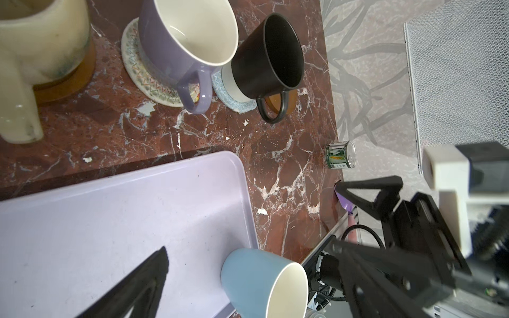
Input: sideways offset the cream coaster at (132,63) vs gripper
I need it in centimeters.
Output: 13.7 to the left
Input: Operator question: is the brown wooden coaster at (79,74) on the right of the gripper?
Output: No
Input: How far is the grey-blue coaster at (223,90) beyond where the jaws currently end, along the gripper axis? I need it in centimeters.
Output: 23.9
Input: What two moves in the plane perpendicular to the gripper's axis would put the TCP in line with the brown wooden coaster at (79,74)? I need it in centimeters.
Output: 16.3 to the left, 7.8 up
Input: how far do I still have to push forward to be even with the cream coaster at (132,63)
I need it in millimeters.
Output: 163
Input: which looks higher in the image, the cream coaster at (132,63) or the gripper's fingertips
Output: The cream coaster at (132,63)
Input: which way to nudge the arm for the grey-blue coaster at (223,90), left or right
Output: left
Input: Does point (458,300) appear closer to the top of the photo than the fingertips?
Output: No
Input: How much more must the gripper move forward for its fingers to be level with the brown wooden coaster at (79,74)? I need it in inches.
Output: 4.7
